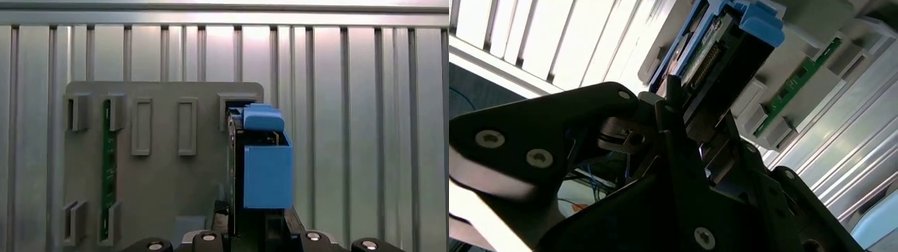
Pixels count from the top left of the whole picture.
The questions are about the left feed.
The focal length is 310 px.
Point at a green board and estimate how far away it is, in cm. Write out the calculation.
Position in the image: (108, 164)
Endpoints: (107, 238), (110, 101)
Size in the image = √((110 − 107)² + (238 − 101)²) = 137 px
Actual size ≈ 13.4 cm
Depth = focal length × actual size / size in the image = 310 × 13.4 / 137 = 30.3 cm
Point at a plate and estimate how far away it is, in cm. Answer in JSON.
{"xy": [166, 188], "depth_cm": 31.8}
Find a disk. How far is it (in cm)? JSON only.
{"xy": [263, 164], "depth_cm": 11.7}
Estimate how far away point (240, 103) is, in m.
0.309
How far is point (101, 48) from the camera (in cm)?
32.8
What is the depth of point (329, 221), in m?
0.337
